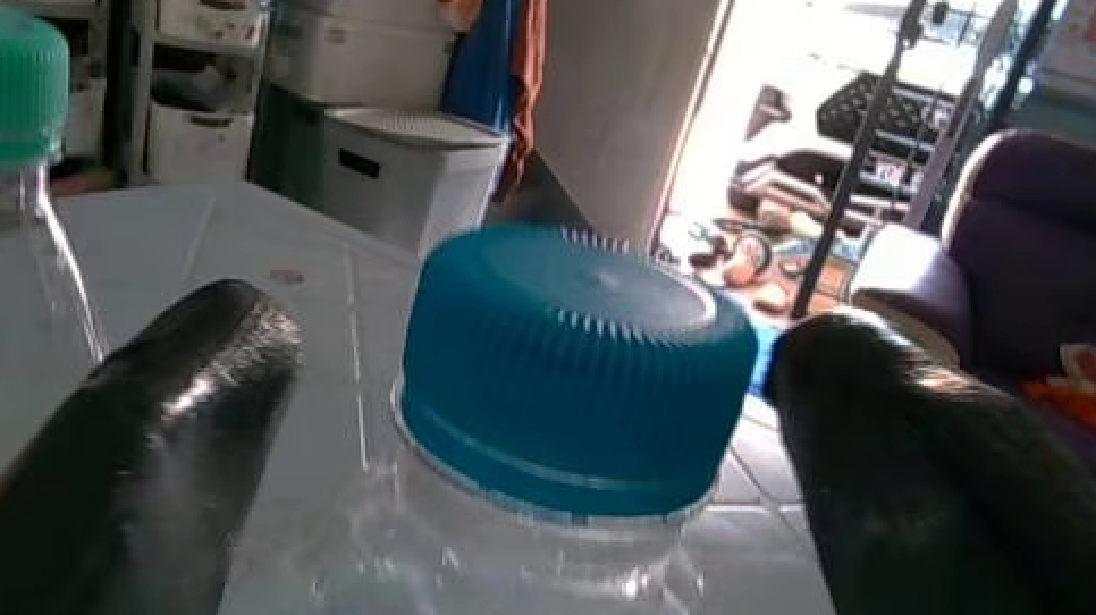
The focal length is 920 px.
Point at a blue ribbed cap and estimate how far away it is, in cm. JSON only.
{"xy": [577, 377], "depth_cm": 7.6}
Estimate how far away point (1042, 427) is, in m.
0.071
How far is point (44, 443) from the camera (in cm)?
6.6
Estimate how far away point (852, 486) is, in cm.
8.0
